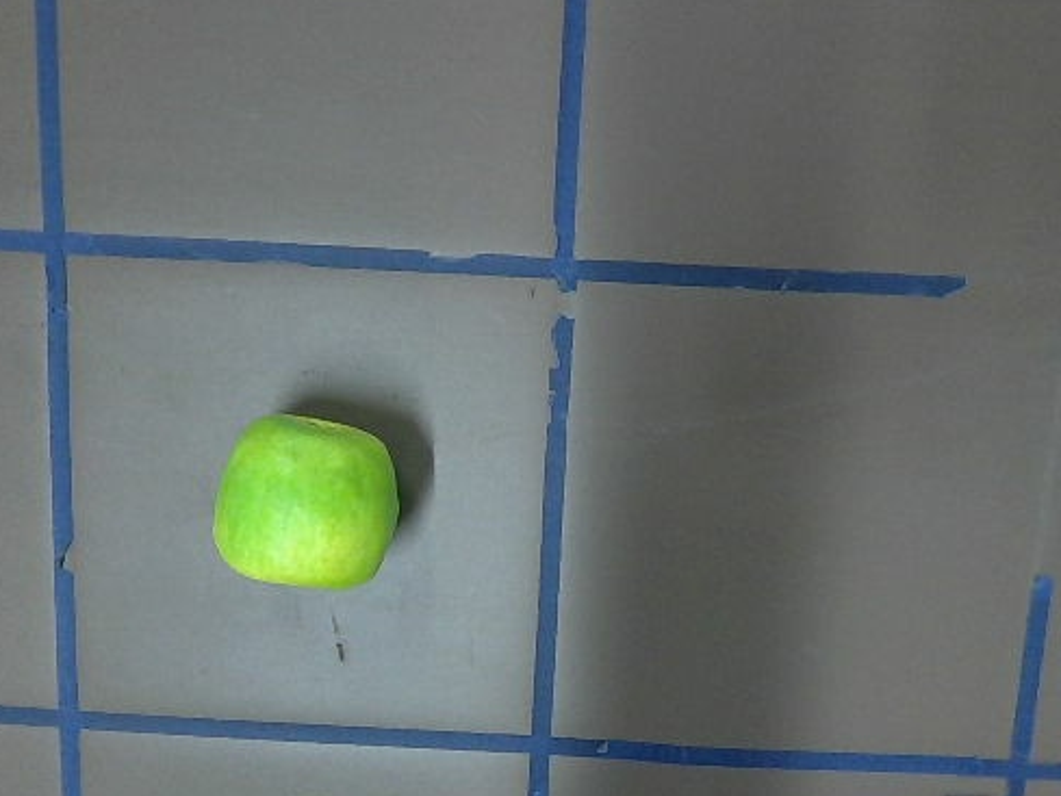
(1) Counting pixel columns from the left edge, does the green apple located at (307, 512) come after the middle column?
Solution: no
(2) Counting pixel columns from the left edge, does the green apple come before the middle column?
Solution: yes
